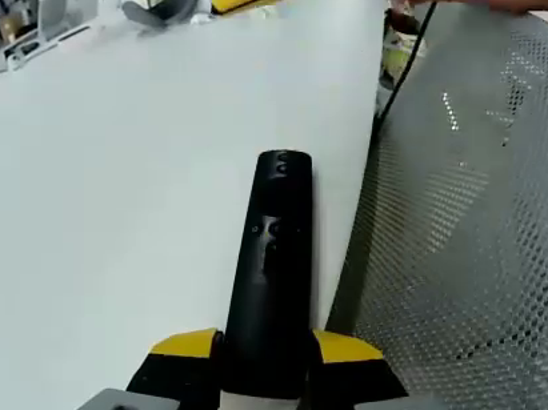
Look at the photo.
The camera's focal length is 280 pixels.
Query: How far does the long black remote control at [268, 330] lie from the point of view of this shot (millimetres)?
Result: 101
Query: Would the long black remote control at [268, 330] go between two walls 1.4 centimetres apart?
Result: nope
